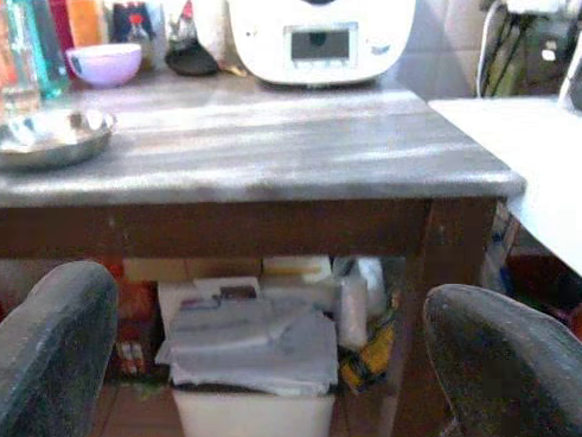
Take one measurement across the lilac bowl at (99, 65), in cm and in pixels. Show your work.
Real size ≈ 12.8 cm
Edges: (69, 67), (140, 63)
Size in the image = sqrt((140 - 69)^2 + (67 - 63)^2) = 71 px
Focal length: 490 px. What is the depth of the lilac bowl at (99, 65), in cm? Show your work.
Depth = focal length * real size / size in the image = 490 * 12.8 / 71 = 88.3 cm
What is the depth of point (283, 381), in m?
0.881
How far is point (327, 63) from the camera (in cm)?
75.5
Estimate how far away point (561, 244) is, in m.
0.388
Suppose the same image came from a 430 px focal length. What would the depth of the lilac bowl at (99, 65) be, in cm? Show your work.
Depth = focal length * real size / size in the image = 430 * 12.8 / 71 = 77.5 cm
